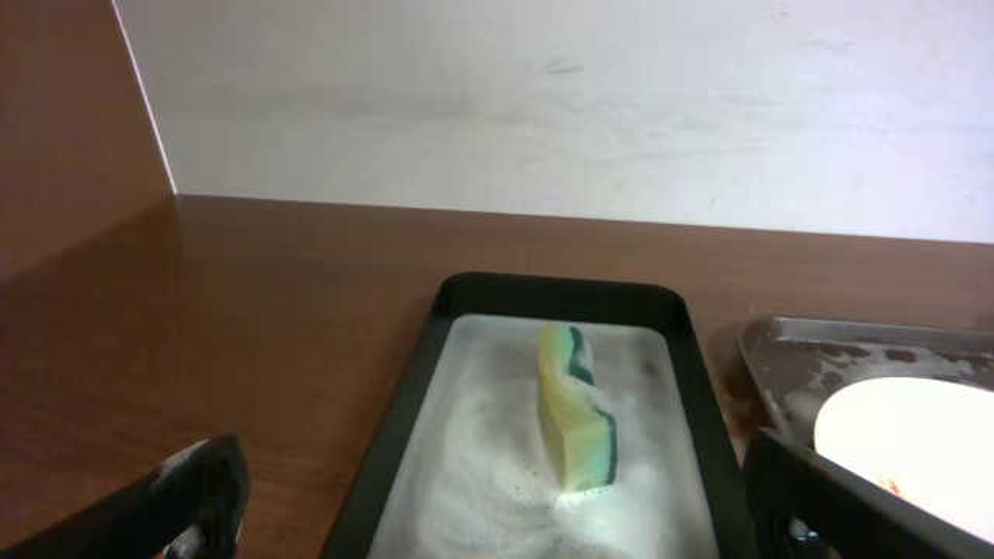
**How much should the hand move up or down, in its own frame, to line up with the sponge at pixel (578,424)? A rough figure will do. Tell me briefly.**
The gripper should go 11 centimetres down.

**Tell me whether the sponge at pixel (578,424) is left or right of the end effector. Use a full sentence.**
For alignment with the sponge at pixel (578,424), the direction of travel is right.

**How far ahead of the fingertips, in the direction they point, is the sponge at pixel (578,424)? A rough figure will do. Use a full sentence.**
The remaining forward travel before the fingers are even with the sponge at pixel (578,424) is 13 centimetres.

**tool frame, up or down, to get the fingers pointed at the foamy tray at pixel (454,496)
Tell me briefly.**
The gripper should go down.

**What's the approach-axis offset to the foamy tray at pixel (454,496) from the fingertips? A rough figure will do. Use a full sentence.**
Depth-wise, along the approach, the foamy tray at pixel (454,496) lies in front of the fingers by 12 centimetres.

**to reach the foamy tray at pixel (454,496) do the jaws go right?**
no

